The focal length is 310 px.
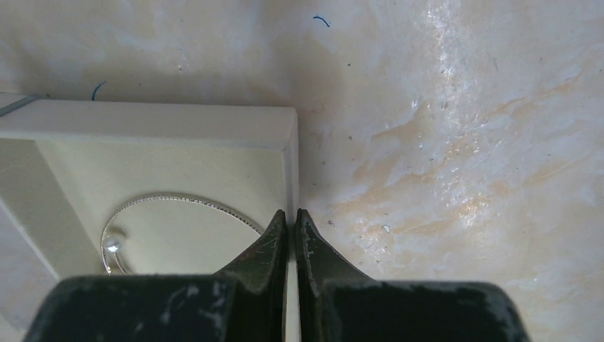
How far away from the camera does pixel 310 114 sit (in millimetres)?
133

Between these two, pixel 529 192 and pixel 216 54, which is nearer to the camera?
pixel 216 54

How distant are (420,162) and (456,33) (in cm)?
5.6

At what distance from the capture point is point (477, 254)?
6.73 inches

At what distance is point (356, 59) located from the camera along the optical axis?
0.388 ft

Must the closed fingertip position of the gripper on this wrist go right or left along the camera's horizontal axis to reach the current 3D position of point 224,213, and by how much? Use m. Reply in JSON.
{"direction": "left", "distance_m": 0.036}

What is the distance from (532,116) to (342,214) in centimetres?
9.4

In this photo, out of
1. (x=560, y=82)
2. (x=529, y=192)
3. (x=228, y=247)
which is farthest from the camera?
(x=228, y=247)

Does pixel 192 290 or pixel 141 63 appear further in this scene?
pixel 141 63

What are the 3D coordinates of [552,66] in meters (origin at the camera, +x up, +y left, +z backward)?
(0.039, -0.093, -0.113)

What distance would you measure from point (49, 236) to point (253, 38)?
14.8cm

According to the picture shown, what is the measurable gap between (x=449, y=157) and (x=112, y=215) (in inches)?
6.98

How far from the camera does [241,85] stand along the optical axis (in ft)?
0.42

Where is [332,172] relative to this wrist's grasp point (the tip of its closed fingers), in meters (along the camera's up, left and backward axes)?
(0.021, -0.019, 0.000)

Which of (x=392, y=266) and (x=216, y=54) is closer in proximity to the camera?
(x=216, y=54)

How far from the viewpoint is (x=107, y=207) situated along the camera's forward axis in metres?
0.17

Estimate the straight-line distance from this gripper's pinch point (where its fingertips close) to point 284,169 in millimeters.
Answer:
38

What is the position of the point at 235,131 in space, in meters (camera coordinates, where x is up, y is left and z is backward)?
(0.015, 0.025, -0.115)

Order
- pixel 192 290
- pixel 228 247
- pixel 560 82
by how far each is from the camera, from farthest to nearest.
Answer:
pixel 228 247 > pixel 560 82 > pixel 192 290

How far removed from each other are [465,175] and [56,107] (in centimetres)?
18.4

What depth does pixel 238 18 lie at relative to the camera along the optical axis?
114mm

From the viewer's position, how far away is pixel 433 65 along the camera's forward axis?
11.6 centimetres

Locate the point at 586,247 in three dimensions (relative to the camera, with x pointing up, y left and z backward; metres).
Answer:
(-0.039, -0.150, -0.160)

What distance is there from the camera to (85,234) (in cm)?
17.8

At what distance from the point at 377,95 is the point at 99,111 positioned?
115 millimetres

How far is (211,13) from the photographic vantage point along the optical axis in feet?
0.37

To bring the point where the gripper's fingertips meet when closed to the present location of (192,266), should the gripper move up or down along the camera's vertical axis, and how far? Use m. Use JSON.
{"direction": "down", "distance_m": 0.038}
